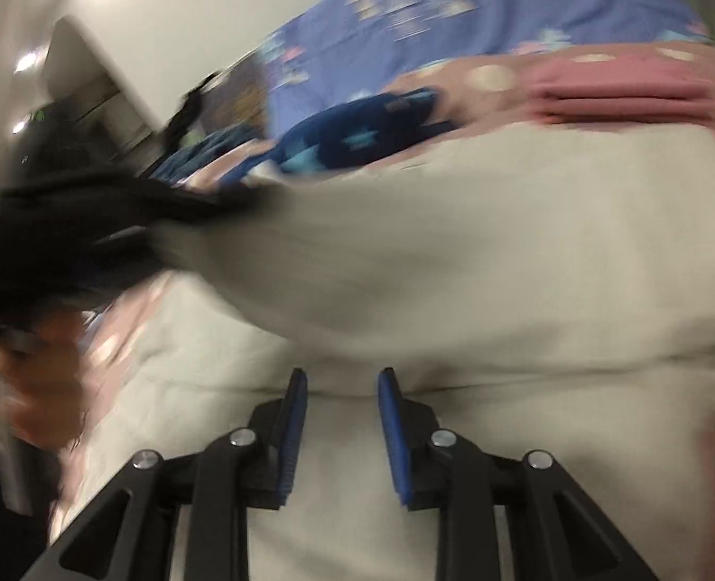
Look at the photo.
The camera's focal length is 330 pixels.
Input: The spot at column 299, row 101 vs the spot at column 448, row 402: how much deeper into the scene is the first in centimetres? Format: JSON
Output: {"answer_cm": 78.9}
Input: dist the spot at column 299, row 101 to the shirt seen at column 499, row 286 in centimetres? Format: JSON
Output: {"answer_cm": 100.7}
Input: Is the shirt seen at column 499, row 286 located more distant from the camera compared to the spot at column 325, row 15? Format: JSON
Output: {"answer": false}
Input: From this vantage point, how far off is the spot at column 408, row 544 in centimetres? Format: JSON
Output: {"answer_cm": 8.7}
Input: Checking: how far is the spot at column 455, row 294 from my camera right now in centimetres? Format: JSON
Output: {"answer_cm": 14.2}
